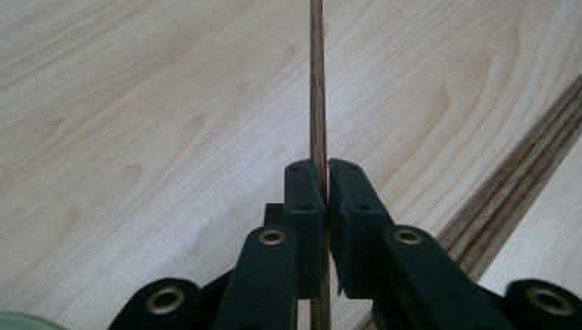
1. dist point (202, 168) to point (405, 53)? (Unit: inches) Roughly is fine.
They're about 6in apart.
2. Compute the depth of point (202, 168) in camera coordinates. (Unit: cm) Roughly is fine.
Close to 19cm.
